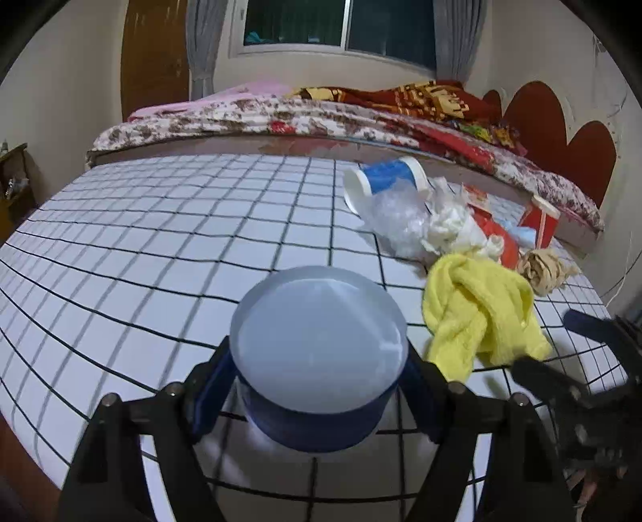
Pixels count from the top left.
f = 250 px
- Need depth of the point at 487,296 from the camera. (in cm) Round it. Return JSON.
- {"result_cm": 12}
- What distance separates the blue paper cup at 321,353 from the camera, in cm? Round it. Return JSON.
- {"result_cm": 8}
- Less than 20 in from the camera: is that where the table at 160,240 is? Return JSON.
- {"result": true}
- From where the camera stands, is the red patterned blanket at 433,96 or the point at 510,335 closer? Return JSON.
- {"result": "point at 510,335"}
